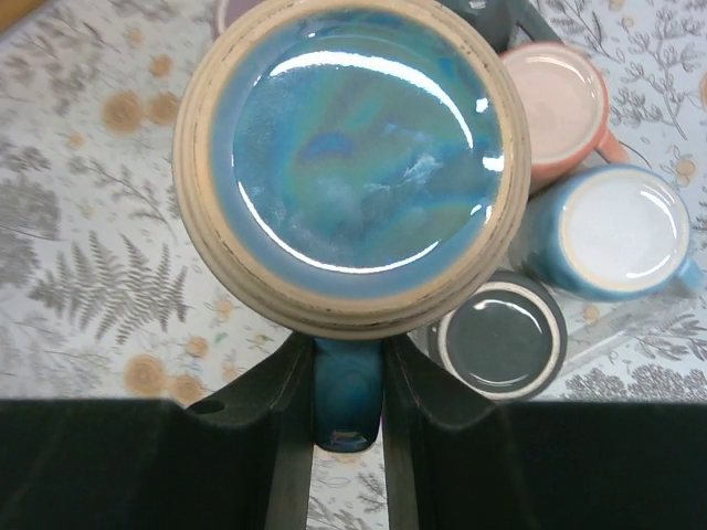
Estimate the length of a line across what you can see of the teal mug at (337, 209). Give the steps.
True size ≈ 7.7 cm
Opposite edges: (221, 282), (517, 99)
Size in pixels = √((517 - 221)² + (282 - 99)²) = 348 px
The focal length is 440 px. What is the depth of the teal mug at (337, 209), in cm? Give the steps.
Distance from the camera = focal length · true size / size in pixels = 440 · 7.7 / 348 = 9.7 cm
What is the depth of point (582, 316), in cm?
33.6
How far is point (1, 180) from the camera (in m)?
0.404
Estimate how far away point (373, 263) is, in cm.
9.4
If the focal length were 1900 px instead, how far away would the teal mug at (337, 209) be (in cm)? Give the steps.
Distance from the camera = focal length · true size / size in pixels = 1900 · 7.7 / 348 = 42.0 cm
